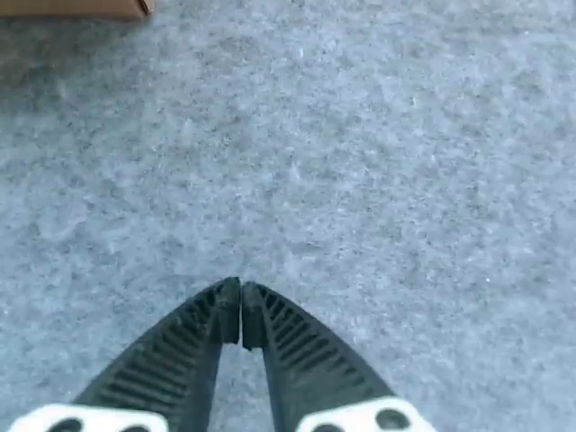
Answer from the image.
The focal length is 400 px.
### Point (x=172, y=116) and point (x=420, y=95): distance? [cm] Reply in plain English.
That's roughly 9.4 cm.

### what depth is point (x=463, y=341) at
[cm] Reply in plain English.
It's about 13.7 cm away.

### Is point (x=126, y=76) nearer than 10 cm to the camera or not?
no

